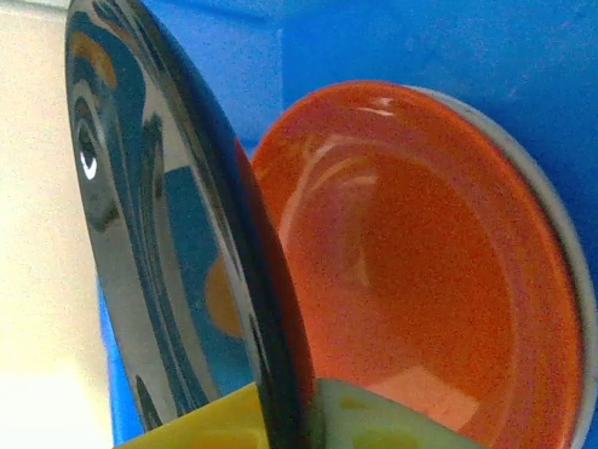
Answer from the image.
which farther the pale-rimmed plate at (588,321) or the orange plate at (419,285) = the orange plate
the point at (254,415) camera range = 75 millimeters
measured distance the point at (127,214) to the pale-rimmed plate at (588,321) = 146 millimeters
